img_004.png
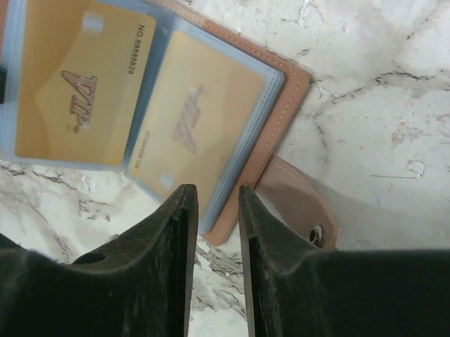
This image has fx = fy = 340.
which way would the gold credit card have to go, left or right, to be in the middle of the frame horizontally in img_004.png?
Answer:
right
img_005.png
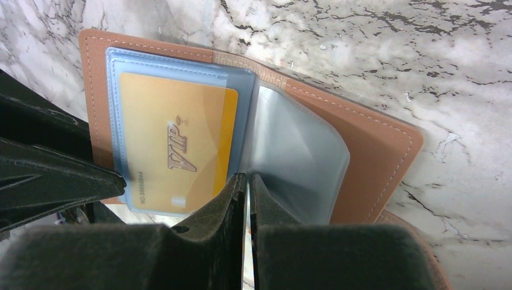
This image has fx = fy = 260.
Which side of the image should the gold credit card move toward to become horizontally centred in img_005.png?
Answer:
right
